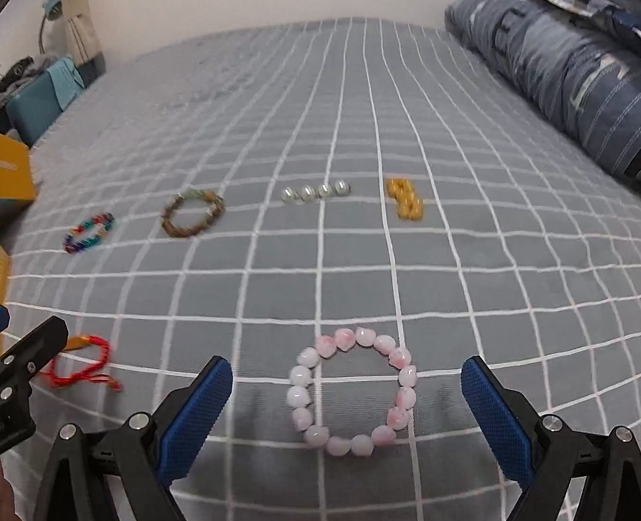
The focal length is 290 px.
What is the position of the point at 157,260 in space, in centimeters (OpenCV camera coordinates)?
(-12.9, -0.2, 20.7)

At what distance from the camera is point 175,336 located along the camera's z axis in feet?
0.55

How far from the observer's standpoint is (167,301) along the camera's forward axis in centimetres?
18.3

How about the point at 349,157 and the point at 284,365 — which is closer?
the point at 284,365

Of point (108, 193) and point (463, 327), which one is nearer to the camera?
point (463, 327)

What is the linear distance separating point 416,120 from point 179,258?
0.34 metres

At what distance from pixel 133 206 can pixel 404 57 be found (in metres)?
0.70

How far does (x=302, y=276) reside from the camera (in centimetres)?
19.1

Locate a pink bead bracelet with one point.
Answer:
[352, 394]

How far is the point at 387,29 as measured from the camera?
703 mm

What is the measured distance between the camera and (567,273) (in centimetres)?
17.7

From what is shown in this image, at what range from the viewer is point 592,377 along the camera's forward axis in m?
0.12

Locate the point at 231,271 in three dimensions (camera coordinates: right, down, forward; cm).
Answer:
(-6.1, 0.7, 19.6)

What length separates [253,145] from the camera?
0.32 m

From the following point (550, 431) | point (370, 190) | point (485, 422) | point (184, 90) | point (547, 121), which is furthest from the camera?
point (184, 90)

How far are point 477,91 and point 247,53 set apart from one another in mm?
612

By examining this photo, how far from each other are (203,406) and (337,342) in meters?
0.09

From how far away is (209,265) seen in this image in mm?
201
